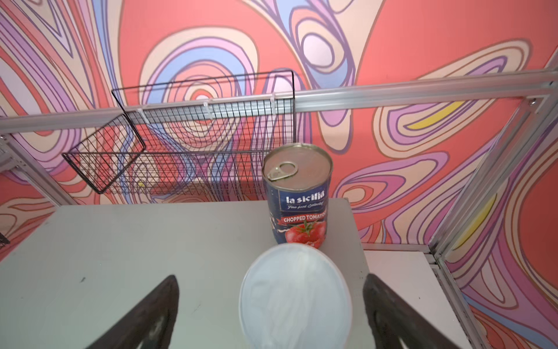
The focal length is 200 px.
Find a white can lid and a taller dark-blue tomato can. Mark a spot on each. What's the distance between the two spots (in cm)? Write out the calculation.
White can lid: at (295, 306), depth ~ 12.9 cm
Taller dark-blue tomato can: at (297, 167), depth ~ 19.8 cm
Offset in the image plane ~ 8.8 cm
Depth offset = 19.8 - 12.9 = 6.9 cm
Total distance = sqrt(offset in the image plane**2 + depth offset**2) = sqrt(8.8**2 + 6.9**2) = 11.2 cm
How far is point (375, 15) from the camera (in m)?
0.31
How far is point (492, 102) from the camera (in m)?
0.36
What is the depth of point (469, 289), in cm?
50.5
